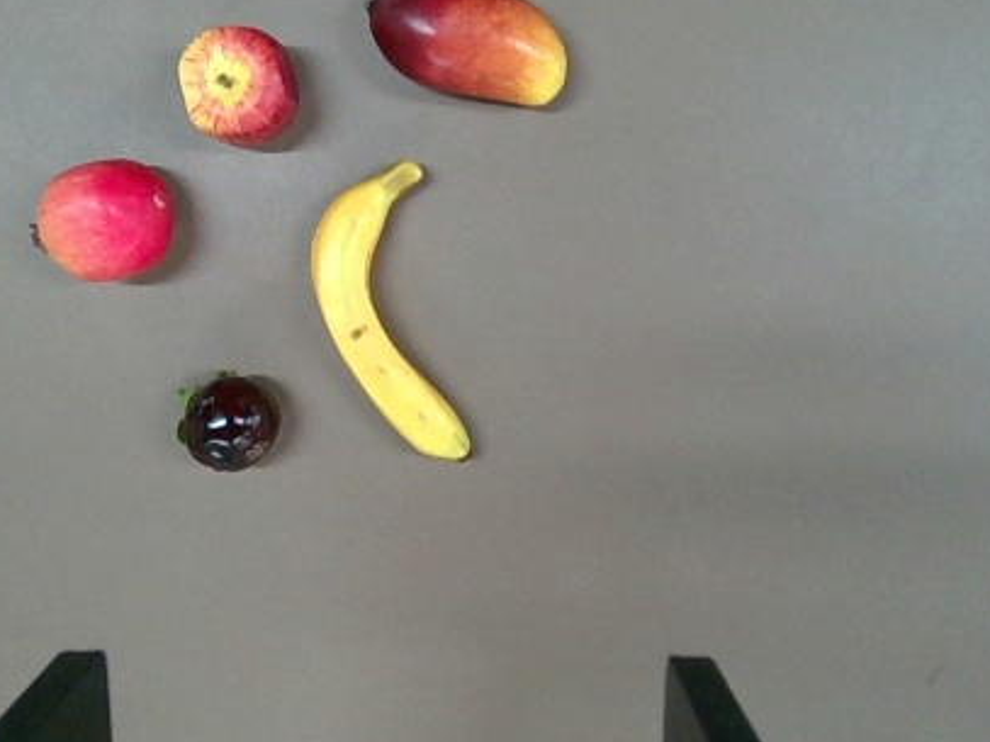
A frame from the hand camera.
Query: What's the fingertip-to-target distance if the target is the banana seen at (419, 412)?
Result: 42cm
